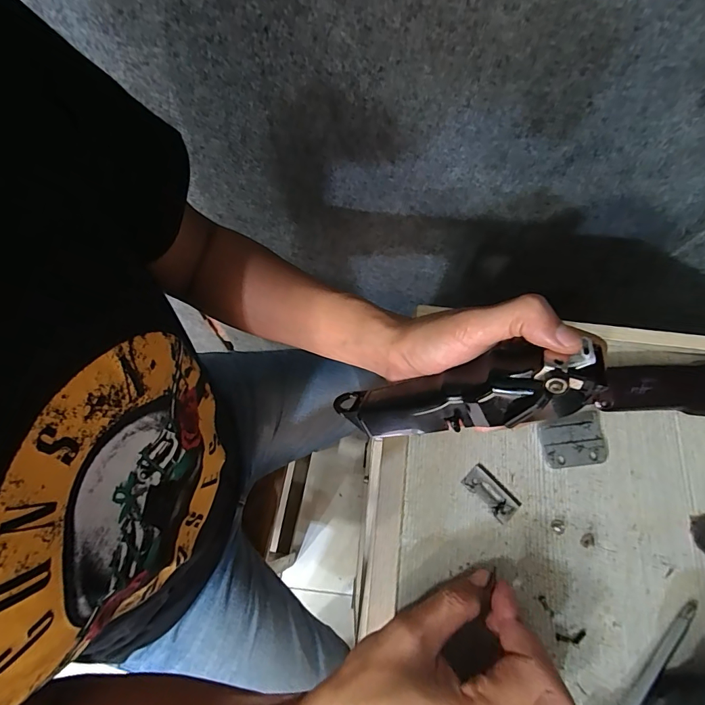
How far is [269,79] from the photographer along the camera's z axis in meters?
0.405

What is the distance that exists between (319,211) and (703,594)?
1.811 feet

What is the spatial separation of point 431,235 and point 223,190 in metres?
0.302

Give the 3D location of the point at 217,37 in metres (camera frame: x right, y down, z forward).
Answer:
(-0.122, -0.286, 0.374)

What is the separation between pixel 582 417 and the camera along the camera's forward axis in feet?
1.036

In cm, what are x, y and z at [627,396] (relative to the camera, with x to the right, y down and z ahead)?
(20.7, 3.3, 31.1)

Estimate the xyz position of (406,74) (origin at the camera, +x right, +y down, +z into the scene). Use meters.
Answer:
(0.051, -0.262, 0.388)

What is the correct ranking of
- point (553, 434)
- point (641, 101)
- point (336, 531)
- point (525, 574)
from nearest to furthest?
1. point (525, 574)
2. point (553, 434)
3. point (641, 101)
4. point (336, 531)

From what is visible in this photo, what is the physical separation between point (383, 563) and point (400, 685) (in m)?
0.345

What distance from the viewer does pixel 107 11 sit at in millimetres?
364

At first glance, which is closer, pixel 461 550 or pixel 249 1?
pixel 461 550

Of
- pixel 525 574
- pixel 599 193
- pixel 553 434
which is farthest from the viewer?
pixel 599 193

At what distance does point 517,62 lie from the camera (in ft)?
1.209

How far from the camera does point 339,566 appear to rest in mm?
1084

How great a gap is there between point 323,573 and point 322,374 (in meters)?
0.682

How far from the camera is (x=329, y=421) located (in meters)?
0.674

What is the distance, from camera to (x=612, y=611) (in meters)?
0.275

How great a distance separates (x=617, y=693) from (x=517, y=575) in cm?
8.6

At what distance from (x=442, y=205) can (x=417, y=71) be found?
18.5 centimetres

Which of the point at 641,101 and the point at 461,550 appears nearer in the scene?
the point at 461,550

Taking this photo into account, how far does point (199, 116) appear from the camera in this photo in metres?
0.456

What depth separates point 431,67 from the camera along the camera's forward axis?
37.9cm
